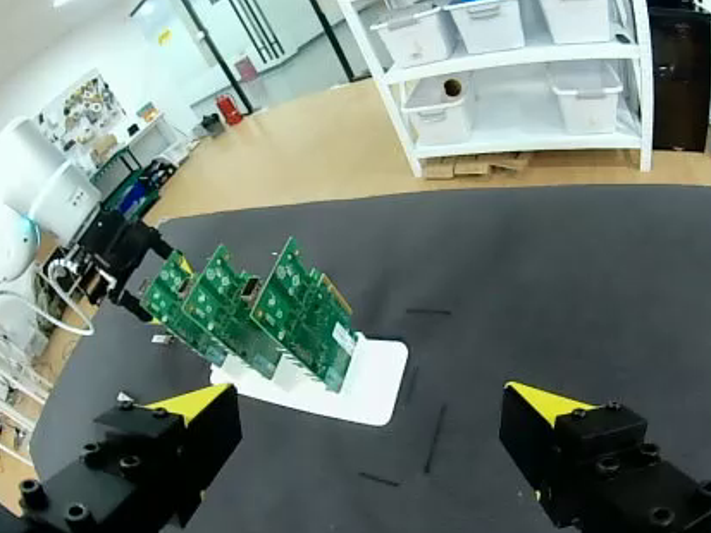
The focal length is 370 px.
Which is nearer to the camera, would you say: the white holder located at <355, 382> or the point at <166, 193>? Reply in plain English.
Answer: In the depth comparison of the white holder located at <355, 382> and the point at <166, 193>, the closer one is the white holder located at <355, 382>.
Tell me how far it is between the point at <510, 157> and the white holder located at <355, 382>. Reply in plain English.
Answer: distance from the point at <510, 157> to the white holder located at <355, 382> is roughly 149.3 cm
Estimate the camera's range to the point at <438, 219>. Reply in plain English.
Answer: The distance from the camera to the point at <438, 219> is 41.2 cm.
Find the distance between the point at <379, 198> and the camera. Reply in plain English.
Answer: Looking through the camera, the point at <379, 198> is about 49.0 cm away.
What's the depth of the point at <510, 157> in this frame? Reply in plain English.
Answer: The point at <510, 157> lies at roughly 148.9 cm from the camera.
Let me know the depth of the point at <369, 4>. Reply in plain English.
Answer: The depth of the point at <369, 4> is 240.2 cm.
